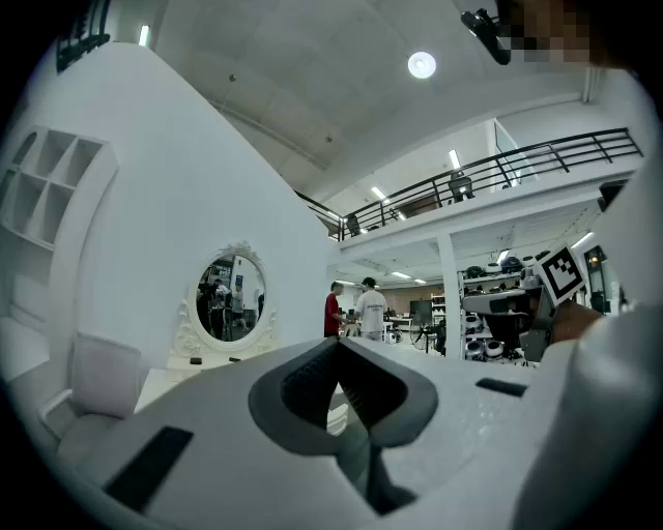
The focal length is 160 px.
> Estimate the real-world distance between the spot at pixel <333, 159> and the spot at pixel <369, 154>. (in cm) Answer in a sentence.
As the crow flies, the spot at pixel <333, 159> to the spot at pixel <369, 154> is 139cm.
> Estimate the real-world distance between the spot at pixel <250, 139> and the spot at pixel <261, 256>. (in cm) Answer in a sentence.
As the crow flies, the spot at pixel <250, 139> to the spot at pixel <261, 256> is 523cm.
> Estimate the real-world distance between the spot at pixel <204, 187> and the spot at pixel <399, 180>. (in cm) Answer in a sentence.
As the crow flies, the spot at pixel <204, 187> to the spot at pixel <399, 180> is 582cm.
